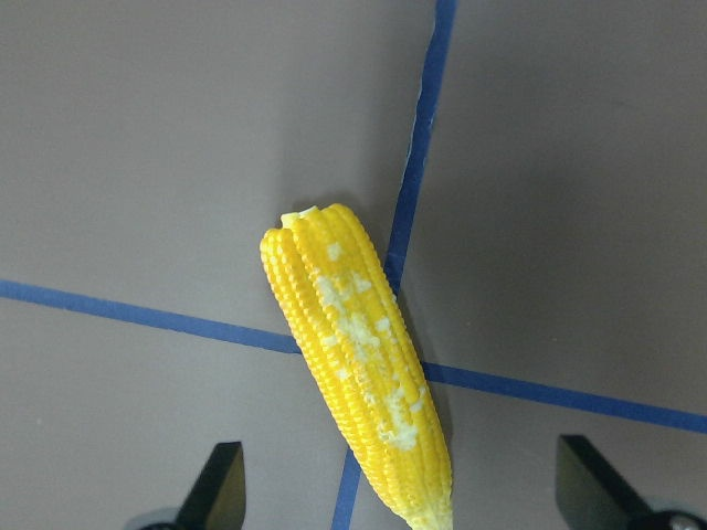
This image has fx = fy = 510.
How far must the fingertips go to be at the corn? Use millimeters.
Answer: Around 69 millimetres
